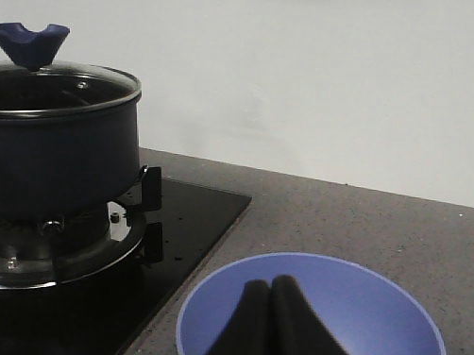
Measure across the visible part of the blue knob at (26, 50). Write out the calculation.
True size ≈ 3.1 cm
Edges: (26, 68), (27, 29)
Size in pixels = sqrt((27 - 26)^2 + (68 - 29)^2) = 39 px
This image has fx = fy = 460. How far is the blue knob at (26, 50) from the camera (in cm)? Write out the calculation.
Distance = focal length * true size / size in pixels = 460 * 3.1 / 39 = 36.6 cm
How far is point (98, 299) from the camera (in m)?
0.375
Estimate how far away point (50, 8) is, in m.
0.668
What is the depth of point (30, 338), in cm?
33.2
